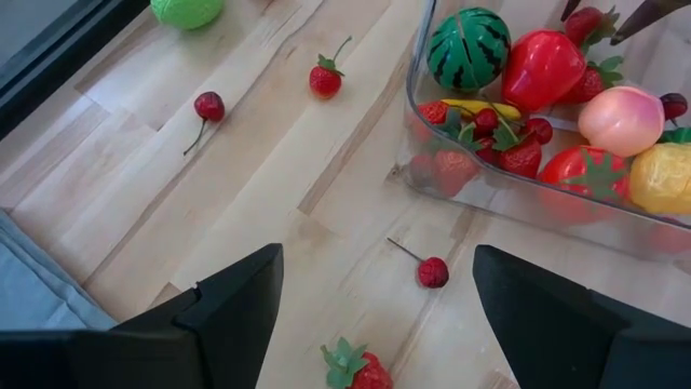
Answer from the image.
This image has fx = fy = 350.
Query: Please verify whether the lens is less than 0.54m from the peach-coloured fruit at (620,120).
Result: yes
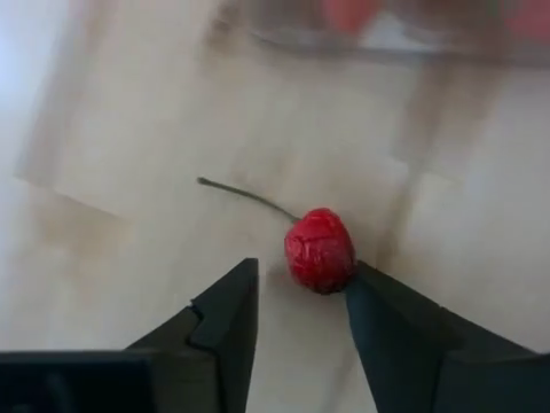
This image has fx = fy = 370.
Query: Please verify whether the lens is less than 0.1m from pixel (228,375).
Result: yes
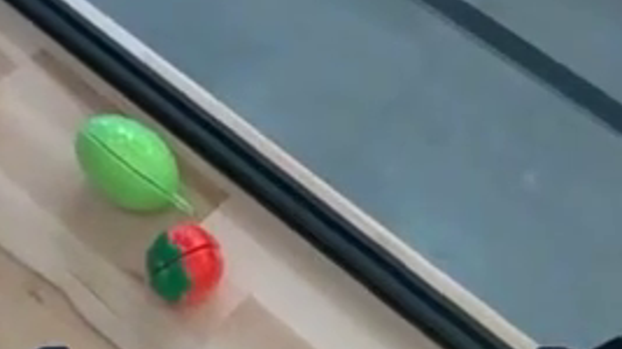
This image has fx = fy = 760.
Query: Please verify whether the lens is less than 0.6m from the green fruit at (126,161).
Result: yes
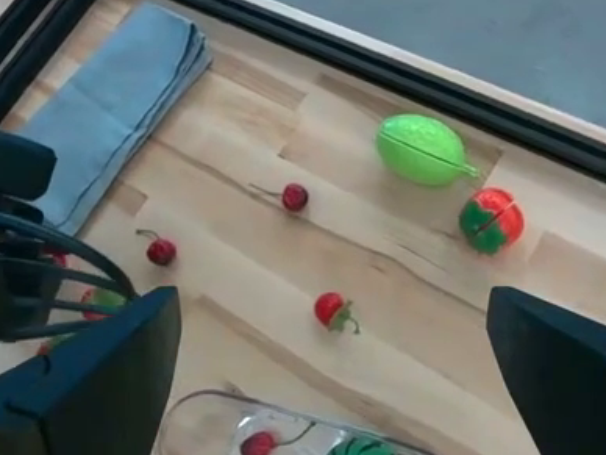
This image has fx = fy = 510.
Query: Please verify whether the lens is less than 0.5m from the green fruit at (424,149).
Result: yes
